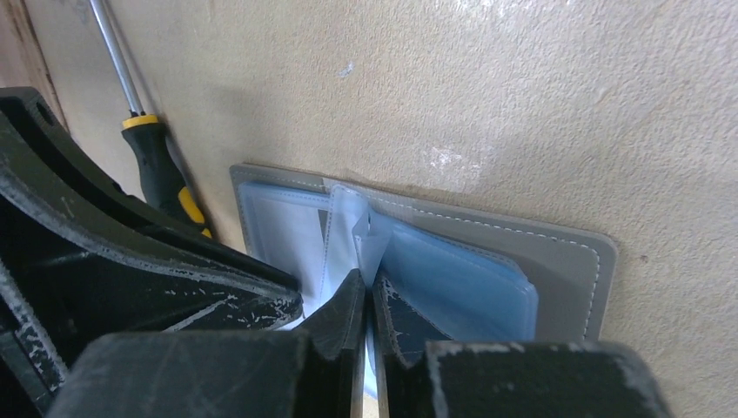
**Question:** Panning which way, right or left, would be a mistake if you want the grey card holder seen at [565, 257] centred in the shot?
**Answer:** left

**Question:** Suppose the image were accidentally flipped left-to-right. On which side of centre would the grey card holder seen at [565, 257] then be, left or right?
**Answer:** left

